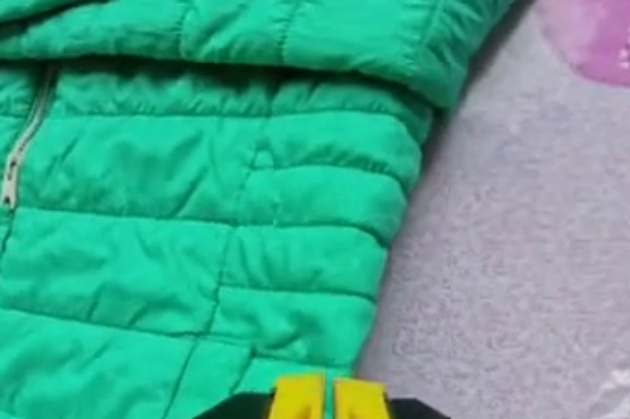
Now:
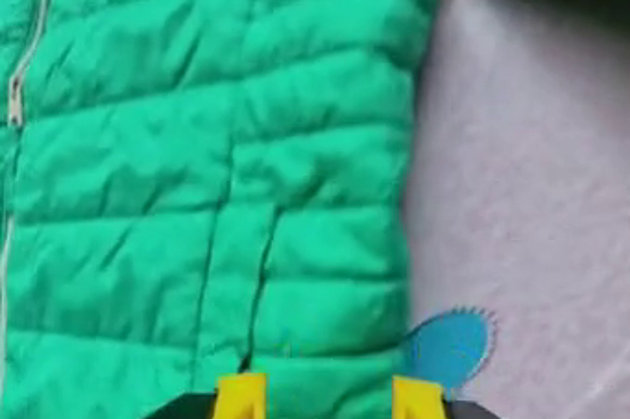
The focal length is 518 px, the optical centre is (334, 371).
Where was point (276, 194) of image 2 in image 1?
[254, 337]
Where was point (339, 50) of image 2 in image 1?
[327, 223]
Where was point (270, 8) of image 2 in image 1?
[275, 158]
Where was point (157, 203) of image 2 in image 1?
[140, 324]
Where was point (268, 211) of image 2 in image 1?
[245, 349]
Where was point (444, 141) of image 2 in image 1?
[400, 301]
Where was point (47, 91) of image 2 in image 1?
[46, 184]
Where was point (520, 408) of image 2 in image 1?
out of view
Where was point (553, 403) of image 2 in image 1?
out of view
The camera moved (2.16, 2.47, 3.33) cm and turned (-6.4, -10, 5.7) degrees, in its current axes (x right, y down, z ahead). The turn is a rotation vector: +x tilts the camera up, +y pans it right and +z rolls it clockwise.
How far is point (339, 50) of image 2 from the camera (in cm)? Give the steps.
In image 1: (327, 223)
Lens distortion: too large to triangulate
Estimated depth ≈ 14.7 cm
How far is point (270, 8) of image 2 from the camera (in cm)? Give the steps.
In image 1: (275, 158)
Lens distortion: too large to triangulate
Estimated depth ≈ 15.6 cm
